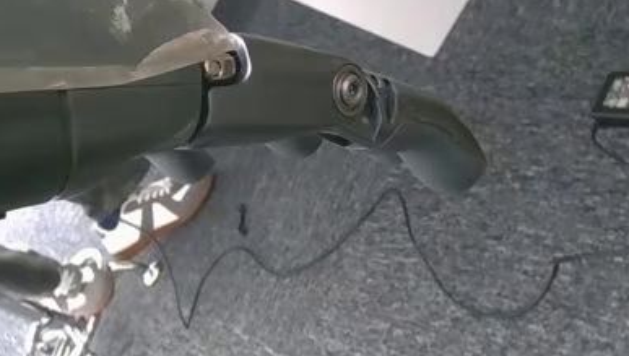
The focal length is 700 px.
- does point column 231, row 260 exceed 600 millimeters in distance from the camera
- Yes
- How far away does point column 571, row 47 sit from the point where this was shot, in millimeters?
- 769 millimeters.
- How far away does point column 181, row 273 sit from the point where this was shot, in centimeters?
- Roughly 106.6 centimeters from the viewpoint.
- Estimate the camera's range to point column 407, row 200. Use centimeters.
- Roughly 82.0 centimeters.
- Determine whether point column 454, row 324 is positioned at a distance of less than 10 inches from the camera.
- No
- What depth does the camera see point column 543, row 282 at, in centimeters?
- That's 65.4 centimeters.
